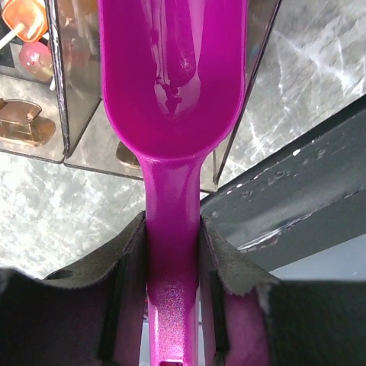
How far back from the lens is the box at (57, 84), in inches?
5.0 in.
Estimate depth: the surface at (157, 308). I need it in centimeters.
12.9 cm.
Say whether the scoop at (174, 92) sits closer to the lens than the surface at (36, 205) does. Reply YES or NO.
YES.
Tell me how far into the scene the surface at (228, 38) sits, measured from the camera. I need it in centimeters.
10.7 cm.
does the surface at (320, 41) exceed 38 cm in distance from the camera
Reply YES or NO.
NO.
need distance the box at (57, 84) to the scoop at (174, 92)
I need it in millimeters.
51 mm.
